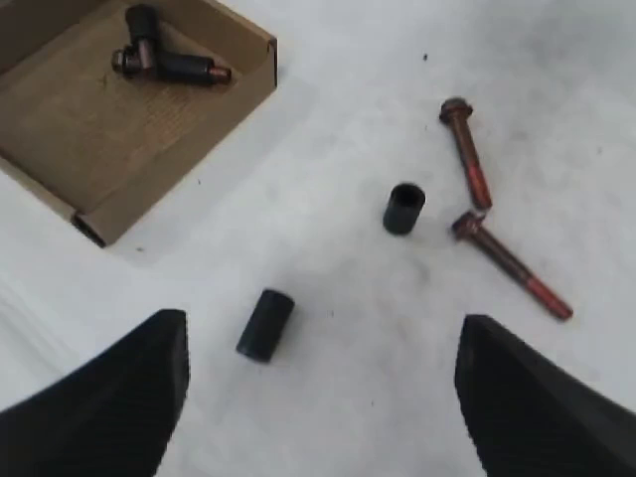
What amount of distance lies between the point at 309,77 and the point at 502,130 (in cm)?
12.8

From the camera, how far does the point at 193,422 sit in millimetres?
228

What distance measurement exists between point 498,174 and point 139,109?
0.730 feet

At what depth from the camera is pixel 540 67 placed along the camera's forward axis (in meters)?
0.333

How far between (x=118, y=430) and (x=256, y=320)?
0.154 m

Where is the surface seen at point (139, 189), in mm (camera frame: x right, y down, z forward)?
(-94, -15, 257)

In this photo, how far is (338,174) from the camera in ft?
0.954

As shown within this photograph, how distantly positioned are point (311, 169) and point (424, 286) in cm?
9.5

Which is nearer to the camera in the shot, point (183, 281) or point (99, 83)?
point (183, 281)

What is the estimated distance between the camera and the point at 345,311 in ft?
0.828

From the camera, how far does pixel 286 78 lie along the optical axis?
325mm

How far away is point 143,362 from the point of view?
9.2cm

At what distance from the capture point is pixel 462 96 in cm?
32.0

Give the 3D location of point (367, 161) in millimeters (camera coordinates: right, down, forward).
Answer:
(29, -34, 295)

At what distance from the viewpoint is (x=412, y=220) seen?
0.255m

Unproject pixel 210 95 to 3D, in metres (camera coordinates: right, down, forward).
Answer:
(-0.069, -0.077, 0.313)

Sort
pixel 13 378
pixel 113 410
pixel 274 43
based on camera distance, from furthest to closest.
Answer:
pixel 274 43, pixel 13 378, pixel 113 410

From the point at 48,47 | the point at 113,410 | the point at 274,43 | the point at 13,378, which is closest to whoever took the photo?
the point at 113,410

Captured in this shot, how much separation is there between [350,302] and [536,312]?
0.095 metres

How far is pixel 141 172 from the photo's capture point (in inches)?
9.86

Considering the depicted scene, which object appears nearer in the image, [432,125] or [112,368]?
[112,368]

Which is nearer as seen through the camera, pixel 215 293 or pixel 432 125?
pixel 215 293

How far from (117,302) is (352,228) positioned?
129mm
